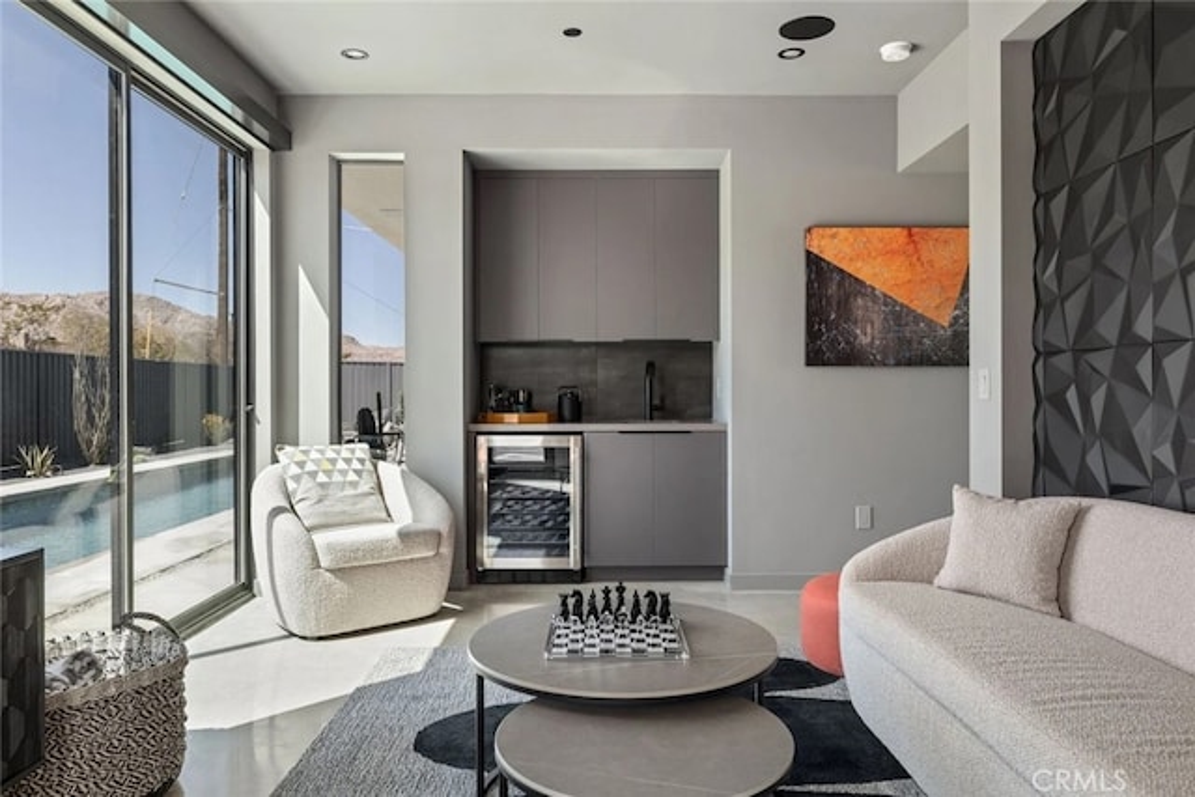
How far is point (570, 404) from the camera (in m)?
4.86
